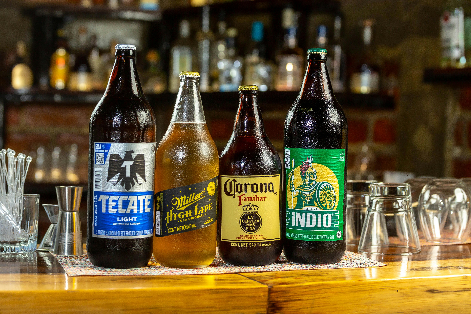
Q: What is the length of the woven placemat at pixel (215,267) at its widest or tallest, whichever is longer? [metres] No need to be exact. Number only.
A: 0.49
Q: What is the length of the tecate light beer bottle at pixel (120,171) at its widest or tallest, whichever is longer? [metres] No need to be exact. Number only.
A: 0.33
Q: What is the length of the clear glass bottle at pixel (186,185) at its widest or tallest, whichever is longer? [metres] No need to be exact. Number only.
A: 0.30
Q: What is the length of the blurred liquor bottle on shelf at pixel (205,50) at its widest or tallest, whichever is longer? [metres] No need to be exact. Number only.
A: 0.29
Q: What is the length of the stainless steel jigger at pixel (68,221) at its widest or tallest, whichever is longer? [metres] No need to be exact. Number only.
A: 0.11
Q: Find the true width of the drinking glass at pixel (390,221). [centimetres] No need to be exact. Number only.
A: 9
